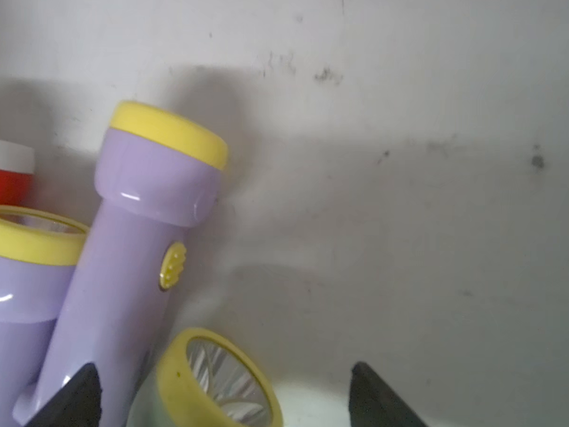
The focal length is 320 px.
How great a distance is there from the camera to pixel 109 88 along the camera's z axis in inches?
5.65

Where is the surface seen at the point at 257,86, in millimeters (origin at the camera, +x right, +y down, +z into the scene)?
(-13, -54, 143)

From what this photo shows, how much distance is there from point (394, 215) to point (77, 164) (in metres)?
0.15

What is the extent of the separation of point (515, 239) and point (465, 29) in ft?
0.27

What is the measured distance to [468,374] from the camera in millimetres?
132

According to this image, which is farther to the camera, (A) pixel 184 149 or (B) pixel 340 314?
(B) pixel 340 314

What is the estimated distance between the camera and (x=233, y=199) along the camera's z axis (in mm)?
138

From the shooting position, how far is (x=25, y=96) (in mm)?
143

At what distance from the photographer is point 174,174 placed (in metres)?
0.10

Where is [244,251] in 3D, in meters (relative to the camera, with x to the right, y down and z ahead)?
(-0.018, 0.015, 0.136)

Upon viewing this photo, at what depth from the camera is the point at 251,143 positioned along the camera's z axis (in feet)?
0.46

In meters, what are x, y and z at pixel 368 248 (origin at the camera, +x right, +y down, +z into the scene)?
(0.032, 0.012, 0.136)

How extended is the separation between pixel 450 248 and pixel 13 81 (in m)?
0.22

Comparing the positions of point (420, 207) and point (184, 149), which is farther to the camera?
point (420, 207)

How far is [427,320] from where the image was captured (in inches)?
5.26

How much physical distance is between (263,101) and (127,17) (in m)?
0.09

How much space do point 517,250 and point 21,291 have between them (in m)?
0.18

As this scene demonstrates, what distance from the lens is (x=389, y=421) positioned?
8.1 centimetres

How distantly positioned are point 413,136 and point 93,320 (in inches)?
5.42

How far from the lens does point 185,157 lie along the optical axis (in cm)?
10.0

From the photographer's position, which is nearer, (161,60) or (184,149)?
(184,149)
